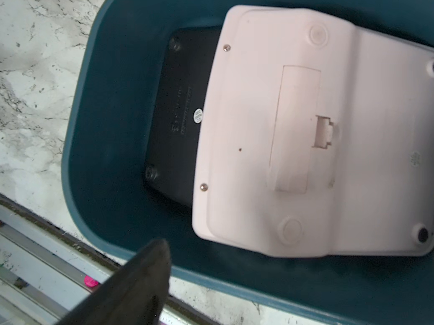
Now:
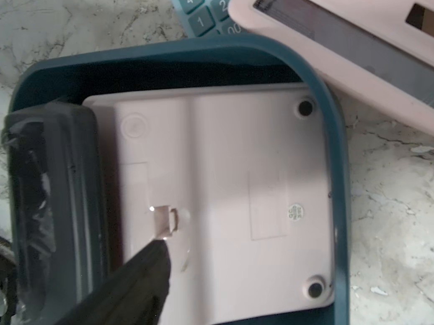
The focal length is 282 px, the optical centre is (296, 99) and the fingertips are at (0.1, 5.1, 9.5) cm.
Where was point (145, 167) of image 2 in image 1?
[318, 75]
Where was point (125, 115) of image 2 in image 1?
[312, 21]
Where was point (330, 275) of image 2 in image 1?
out of view
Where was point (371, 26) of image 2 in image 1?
out of view
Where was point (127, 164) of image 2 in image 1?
[304, 67]
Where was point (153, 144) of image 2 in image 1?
[328, 57]
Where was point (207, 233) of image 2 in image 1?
[347, 156]
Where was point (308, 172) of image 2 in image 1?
[430, 125]
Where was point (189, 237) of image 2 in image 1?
[338, 155]
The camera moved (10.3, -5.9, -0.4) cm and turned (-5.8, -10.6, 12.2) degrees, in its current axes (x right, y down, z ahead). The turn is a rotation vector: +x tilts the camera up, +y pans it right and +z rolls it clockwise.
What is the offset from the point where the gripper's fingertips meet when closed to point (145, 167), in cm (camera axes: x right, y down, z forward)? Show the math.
In image 1: (318, 75)
Lens distortion: small
Corrected for the turn = (318, 75) rotated by (5.8, 10.6, -12.2) degrees = (363, 35)
Shift in x = 363 - 145 = 218 px
Pixels from centre = 363 - 296 = 67 px
Depth = (focal length * move right - pixels from centre * move ahead) / shift = (282 * 10.3 - 67 * (-0.4)) / 218 = (2904.6 - (-26.8)) / 218 = 2931.4 / 218 = 13.4 cm
Right of the camera ~ -7.2 cm
Down from the camera ~ 3.0 cm
From the fingertips = (right, down, depth) - fingertips = (-7.2, 3.0, 13.4) - (0.1, 5.1, 9.5) = (-7.3, -2.1, 3.9) cm
Between the fingers? no
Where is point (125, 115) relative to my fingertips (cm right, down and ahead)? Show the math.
In image 1: (312, 21)
Lens distortion: small
Corrected for the turn = (312, 21) rotated by (5.8, 10.6, -12.2) degrees = (345, -20)
Shift in x = 345 - 125 = 220 px
Pixels from centre = 345 - 296 = 49 px
Depth = (focal length * move right - pixels from centre * move ahead) / shift = (282 * 10.3 - 49 * (-0.4)) / 220 = (2904.6 - (-19.6)) / 220 = 2924.2 / 220 = 13.3 cm
Right of the camera = (x - centre x) * depth / focal length = (125 - 296) * 13.3 / 282 = -8.1 cm
Down from the camera = (y - centre y) * depth / focal length = (115 - 99) * 13.3 / 282 = 0.8 cm
From the fingertips = (right, down, depth) - fingertips = (-8.1, 0.8, 13.3) - (0.1, 5.1, 9.5) = (-8.2, -4.3, 3.8) cm
Between the fingers? no
